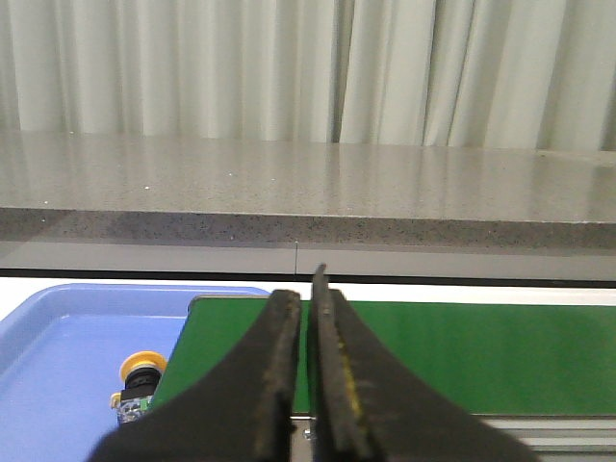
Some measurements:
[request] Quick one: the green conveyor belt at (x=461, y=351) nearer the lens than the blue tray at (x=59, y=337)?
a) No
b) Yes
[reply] b
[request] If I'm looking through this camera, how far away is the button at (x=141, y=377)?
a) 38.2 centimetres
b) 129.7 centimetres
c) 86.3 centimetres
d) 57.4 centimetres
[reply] a
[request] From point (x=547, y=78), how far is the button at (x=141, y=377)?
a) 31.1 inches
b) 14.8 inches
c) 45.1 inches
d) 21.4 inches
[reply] c
